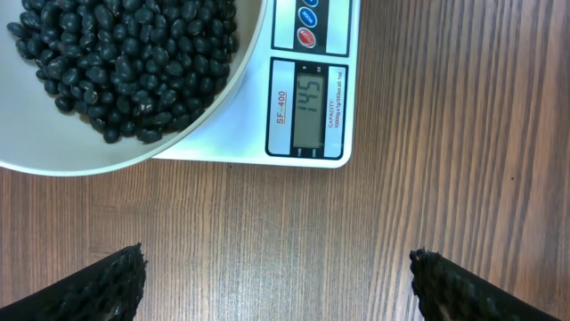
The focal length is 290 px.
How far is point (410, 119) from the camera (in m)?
0.22
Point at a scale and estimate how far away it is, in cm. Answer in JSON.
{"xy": [283, 126], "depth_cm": 19.9}
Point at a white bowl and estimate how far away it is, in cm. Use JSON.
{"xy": [52, 145], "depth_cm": 14.6}
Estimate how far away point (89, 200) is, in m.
0.22
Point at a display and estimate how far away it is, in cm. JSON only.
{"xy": [307, 134], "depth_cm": 20.2}
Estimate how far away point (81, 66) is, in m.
0.16
